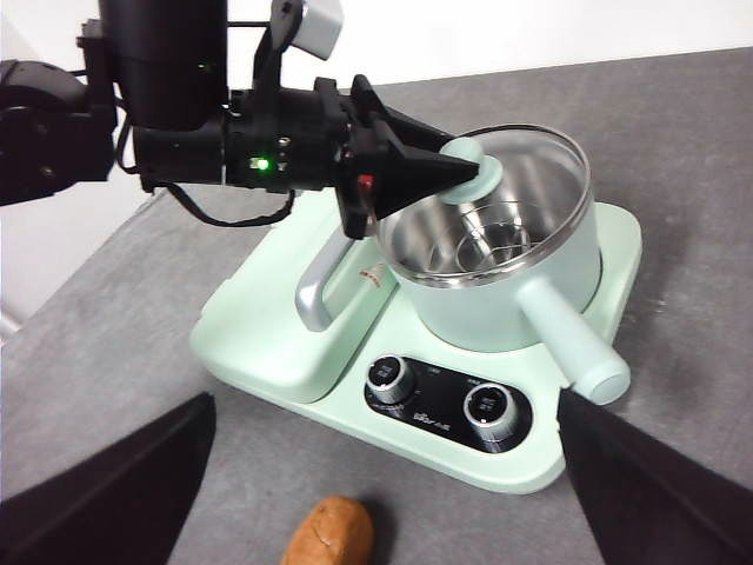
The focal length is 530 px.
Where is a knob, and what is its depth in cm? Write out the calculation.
Location: (490, 409)
Edges: (477, 387), (506, 437)
Apparent span = sqrt((506 - 477)^2 + (437 - 387)^2) = 58 px
Real span ≈ 3.7 cm
Depth = focal length * real span / apparent span = 530 * 3.7 / 58 = 33.8 cm
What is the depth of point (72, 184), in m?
0.301
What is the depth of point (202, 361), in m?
0.489
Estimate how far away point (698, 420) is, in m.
0.365
